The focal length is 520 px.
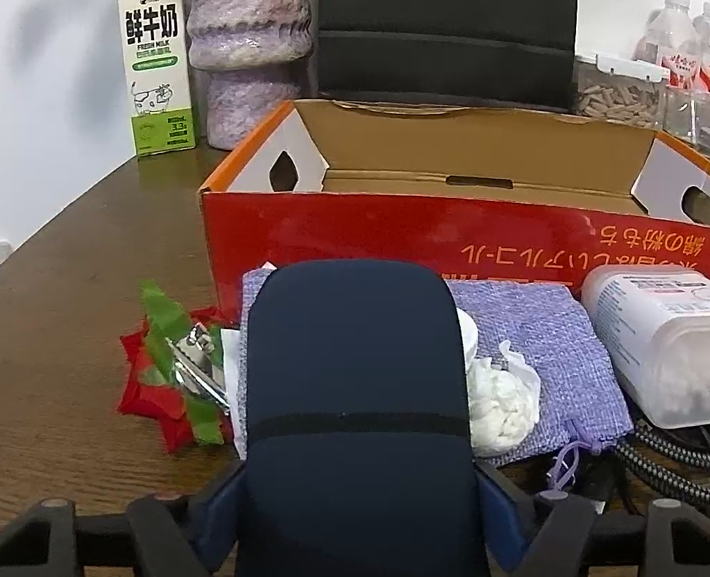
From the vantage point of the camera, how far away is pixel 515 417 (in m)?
0.16

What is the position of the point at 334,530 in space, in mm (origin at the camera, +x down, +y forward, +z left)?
(63, 125, 5)

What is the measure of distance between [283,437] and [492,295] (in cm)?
12.0

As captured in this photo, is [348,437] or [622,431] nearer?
[348,437]

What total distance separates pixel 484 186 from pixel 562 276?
22.0 cm

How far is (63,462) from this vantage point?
18.4 centimetres

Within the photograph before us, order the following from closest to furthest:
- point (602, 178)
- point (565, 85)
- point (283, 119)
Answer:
point (283, 119), point (602, 178), point (565, 85)

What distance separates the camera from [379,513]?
128mm

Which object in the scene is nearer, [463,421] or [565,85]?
[463,421]

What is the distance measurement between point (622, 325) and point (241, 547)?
0.15 m

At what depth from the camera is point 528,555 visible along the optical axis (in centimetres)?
7.3

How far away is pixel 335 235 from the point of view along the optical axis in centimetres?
22.1

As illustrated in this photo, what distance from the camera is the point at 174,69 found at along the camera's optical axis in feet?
1.73

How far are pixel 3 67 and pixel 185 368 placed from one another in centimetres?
74.9

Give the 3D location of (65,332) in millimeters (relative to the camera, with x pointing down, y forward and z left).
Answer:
(22, 264, 166)

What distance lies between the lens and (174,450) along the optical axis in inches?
7.00

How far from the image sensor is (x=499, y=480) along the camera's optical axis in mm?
126

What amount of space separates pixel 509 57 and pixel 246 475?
1.571 feet

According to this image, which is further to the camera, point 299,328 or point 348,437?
point 299,328

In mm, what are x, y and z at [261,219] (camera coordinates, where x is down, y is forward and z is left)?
(-30, 219, 40)

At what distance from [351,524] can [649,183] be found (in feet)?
1.37

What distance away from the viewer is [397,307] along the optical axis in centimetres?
17.6

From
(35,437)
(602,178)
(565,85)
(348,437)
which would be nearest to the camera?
(348,437)
